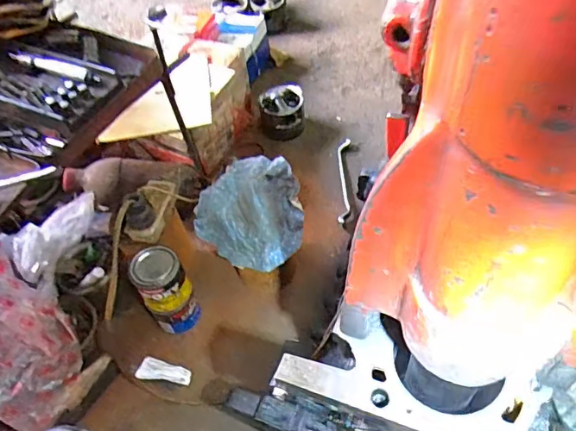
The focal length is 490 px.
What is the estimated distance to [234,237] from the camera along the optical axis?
2.242 feet

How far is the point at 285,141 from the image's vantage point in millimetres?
1042

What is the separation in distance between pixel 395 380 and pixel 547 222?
9.82 inches

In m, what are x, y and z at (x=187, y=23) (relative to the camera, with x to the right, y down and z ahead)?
(-0.214, -0.413, 1.065)

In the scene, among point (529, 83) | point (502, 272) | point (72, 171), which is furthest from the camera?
point (72, 171)

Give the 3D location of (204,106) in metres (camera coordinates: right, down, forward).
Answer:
(-0.146, -0.192, 0.869)

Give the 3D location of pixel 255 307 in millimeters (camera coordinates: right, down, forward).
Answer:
(-55, 157, 834)

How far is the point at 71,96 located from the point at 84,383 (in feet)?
1.38

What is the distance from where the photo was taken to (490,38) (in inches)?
6.06

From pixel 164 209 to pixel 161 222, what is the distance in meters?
0.02

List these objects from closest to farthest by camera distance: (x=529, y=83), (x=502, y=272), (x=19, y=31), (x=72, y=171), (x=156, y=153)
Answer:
1. (x=529, y=83)
2. (x=502, y=272)
3. (x=19, y=31)
4. (x=72, y=171)
5. (x=156, y=153)

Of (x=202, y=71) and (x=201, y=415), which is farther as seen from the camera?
(x=202, y=71)

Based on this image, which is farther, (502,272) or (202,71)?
(202,71)

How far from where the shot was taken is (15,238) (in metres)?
0.74

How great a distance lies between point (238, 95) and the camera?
998 millimetres

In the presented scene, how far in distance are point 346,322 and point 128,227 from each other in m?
0.41

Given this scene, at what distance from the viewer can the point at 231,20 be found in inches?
45.08

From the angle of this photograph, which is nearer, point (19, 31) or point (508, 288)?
point (508, 288)

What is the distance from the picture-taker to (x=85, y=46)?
645mm

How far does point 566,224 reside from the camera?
19.3 centimetres

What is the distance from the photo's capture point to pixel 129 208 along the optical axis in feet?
2.22

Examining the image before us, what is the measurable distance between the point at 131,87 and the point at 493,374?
0.50 m

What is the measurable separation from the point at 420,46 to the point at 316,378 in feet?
0.94
